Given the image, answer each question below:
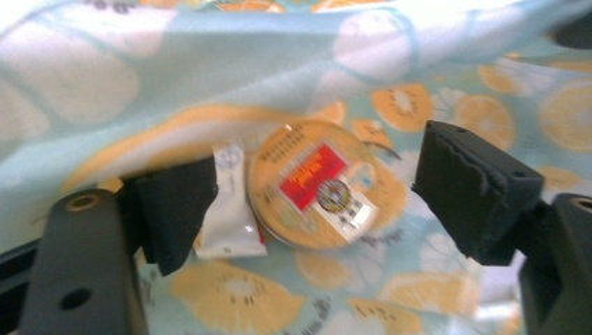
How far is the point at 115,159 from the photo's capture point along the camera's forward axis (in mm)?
80

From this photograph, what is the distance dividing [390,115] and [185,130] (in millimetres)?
160

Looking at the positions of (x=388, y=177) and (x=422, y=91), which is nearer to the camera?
(x=388, y=177)

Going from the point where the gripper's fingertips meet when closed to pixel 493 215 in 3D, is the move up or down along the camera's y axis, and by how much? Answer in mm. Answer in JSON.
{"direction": "down", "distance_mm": 17}

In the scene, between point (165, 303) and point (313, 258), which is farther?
point (313, 258)

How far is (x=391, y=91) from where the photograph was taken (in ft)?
0.709

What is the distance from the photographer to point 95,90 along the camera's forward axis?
7.4cm

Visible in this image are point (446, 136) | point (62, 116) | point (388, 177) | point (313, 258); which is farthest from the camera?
point (388, 177)

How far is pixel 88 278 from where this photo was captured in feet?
0.171

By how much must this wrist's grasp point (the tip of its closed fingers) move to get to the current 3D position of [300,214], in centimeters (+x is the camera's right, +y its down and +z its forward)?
(-0.2, 2.8, 4.3)

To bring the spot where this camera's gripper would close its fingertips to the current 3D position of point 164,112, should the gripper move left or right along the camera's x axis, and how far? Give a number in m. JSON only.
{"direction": "left", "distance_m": 0.040}

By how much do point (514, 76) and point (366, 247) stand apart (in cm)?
18.9

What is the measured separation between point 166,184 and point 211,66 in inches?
1.31

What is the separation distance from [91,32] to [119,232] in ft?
0.148

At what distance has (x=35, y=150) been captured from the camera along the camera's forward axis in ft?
0.252

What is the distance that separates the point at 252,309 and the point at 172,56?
126 millimetres

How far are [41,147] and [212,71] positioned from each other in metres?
0.048

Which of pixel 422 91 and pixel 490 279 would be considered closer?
pixel 490 279

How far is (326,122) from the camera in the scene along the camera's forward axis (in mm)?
170

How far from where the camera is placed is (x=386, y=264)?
17.4 centimetres

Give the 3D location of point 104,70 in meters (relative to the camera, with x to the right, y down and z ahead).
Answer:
(-0.046, -0.023, 0.071)

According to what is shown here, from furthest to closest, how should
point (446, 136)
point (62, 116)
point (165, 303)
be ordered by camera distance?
1. point (165, 303)
2. point (446, 136)
3. point (62, 116)

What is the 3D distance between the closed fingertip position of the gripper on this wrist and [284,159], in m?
0.051

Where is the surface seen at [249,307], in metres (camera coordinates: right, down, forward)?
(-0.024, 0.070, 0.152)

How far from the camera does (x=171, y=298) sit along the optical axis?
14.5 cm

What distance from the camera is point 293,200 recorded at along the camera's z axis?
152 millimetres

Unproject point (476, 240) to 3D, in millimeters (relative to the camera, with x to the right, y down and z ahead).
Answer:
(52, 21, 86)
